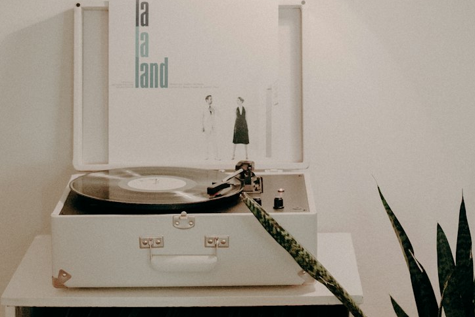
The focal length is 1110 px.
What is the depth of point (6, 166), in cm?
216.9
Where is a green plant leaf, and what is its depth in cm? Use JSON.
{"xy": [420, 294], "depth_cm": 183.1}
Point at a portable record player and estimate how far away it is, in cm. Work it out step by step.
Position in the image: (181, 195)
Edge pixels: (51, 226), (301, 145)
Span in pixels = sqrt((301 - 51)**2 + (226 - 145)**2) = 263 px
Real span ~ 43.6 cm
Distance = focal length * real span / span in pixels = 1110 * 43.6 / 263 = 184.0 cm
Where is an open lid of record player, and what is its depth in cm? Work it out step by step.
Position in the image: (186, 95)
Edge pixels: (73, 83), (302, 81)
Span in pixels = sqrt((302 - 73)**2 + (83 - 81)**2) = 229 px
Real span ~ 44.0 cm
Distance = focal length * real span / span in pixels = 1110 * 44.0 / 229 = 213.3 cm
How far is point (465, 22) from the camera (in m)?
2.223
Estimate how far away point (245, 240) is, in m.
1.828
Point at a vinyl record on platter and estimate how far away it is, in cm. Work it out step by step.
Position in the image: (156, 187)
Edge pixels: (71, 185), (241, 189)
Span in pixels = sqrt((241 - 71)**2 + (189 - 185)**2) = 170 px
Real span ~ 29.3 cm
Distance = focal length * real span / span in pixels = 1110 * 29.3 / 170 = 191.3 cm
